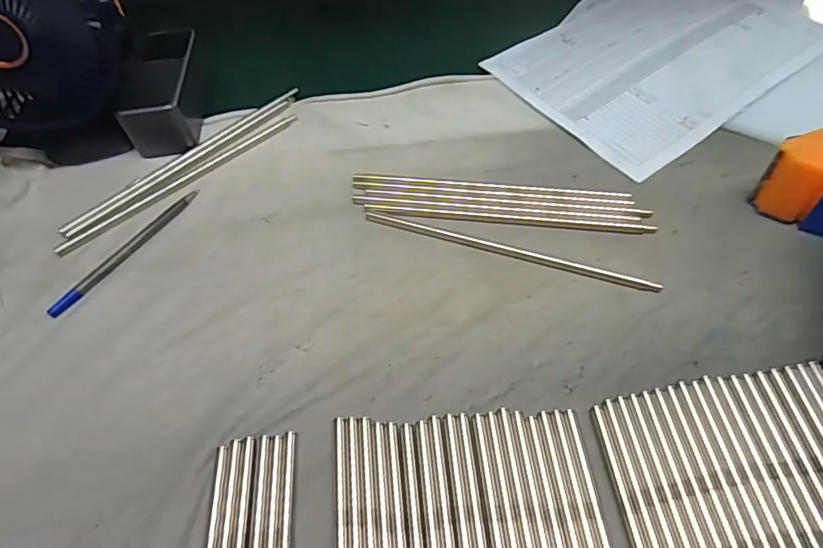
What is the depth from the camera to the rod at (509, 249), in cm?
38.6
